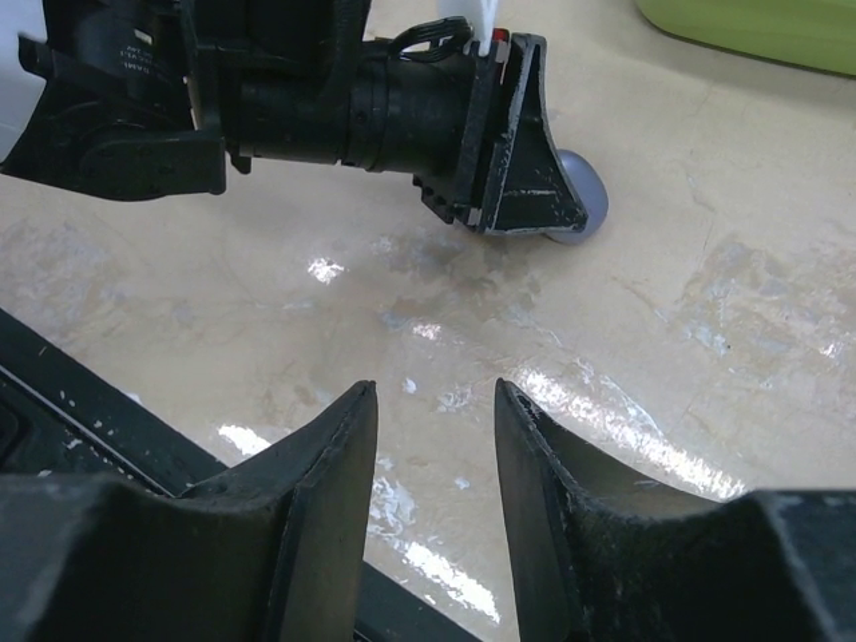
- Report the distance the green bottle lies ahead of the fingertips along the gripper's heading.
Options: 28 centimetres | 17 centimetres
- 28 centimetres
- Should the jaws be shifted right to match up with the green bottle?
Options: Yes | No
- Yes
